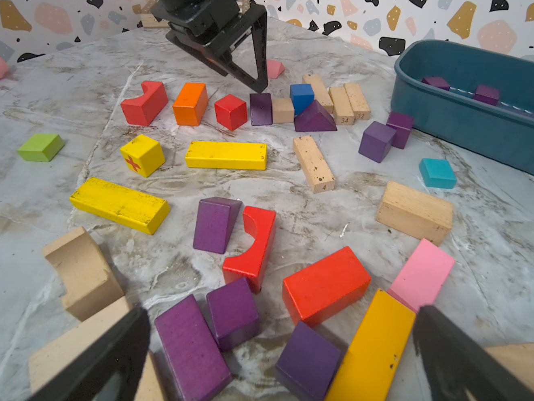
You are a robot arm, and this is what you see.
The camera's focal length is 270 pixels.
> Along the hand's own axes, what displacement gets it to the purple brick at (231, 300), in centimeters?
left 3.7 cm, down 7.0 cm and forward 6.4 cm
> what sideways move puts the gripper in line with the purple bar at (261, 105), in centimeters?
left 3.4 cm
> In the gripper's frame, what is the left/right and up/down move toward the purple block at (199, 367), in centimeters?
left 5.4 cm and down 9.3 cm
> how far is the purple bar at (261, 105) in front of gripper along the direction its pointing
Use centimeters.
30.0 cm
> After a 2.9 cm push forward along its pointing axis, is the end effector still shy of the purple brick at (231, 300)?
yes
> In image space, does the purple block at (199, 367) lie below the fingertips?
yes
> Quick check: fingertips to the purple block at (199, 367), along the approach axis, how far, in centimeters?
3.7 cm
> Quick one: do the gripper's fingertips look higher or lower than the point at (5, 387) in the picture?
higher
